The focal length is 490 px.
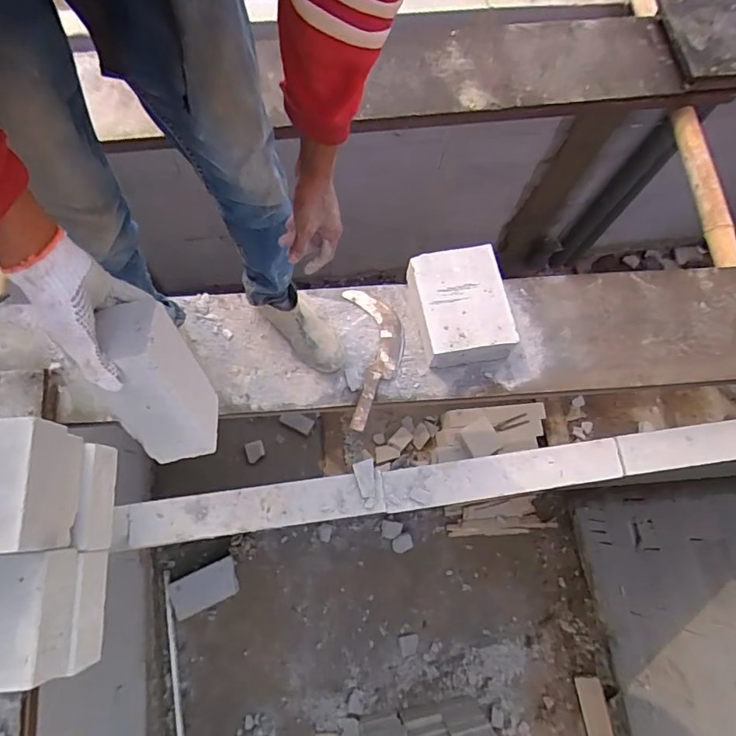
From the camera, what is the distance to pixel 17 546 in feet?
2.314

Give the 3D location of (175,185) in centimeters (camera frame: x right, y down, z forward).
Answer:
(-81.0, -76.8, 206.6)

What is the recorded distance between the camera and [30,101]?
489mm

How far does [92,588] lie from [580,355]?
1.155m

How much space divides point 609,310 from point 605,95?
0.643m

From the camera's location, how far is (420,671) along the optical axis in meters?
2.543

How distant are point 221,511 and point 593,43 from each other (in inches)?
64.81

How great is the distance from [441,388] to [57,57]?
34.45 inches

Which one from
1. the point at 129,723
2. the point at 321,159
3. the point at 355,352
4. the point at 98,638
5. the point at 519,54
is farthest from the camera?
the point at 129,723

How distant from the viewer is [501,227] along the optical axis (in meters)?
2.638

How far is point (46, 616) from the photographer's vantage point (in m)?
0.781

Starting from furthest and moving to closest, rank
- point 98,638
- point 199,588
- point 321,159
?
point 199,588, point 98,638, point 321,159

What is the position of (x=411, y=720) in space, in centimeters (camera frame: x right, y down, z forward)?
(20.5, 167.7, 234.3)

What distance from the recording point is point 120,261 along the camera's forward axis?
0.745 m

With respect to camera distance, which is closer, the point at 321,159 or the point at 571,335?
the point at 321,159

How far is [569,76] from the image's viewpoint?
135.9 cm

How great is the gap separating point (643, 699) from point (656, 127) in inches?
98.69

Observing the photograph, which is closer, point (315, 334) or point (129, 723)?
point (315, 334)

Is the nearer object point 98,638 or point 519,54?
point 98,638

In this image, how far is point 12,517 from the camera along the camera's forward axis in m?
0.713

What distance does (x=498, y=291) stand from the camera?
1100 millimetres

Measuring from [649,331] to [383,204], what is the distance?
1.578 m

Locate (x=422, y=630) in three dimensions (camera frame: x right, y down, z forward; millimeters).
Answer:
(291, 1395, 2618)
